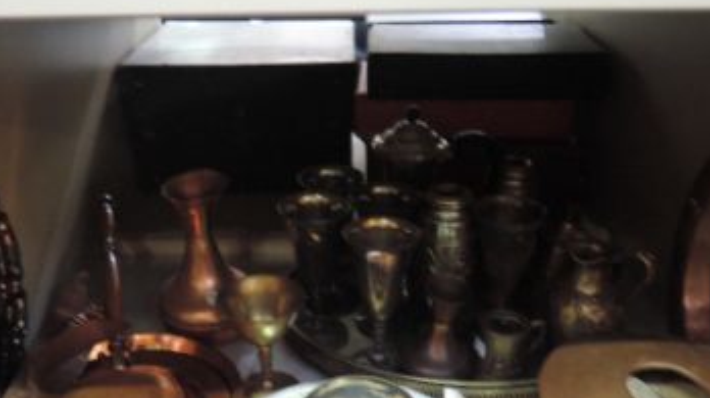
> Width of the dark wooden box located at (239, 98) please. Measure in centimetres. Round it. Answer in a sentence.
The dark wooden box located at (239, 98) has a width of 28 centimetres.
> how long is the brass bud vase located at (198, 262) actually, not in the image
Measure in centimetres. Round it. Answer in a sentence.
The physical length of the brass bud vase located at (198, 262) comes to roughly 18 centimetres.
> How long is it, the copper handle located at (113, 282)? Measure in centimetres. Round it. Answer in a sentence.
A ruler laid along the copper handle located at (113, 282) would read about 17 centimetres.
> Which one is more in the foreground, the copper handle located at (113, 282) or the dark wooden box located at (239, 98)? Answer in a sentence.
Of the copper handle located at (113, 282) and the dark wooden box located at (239, 98), the camera is closer to the copper handle.
